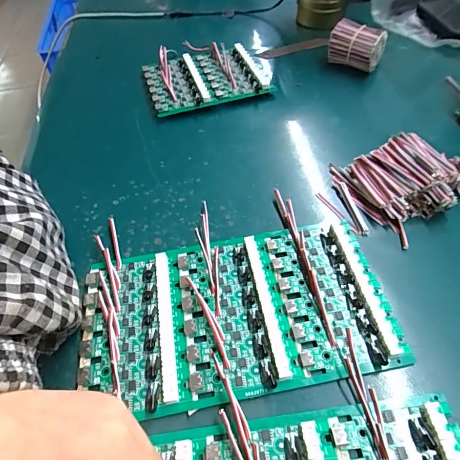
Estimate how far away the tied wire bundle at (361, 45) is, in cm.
38.6
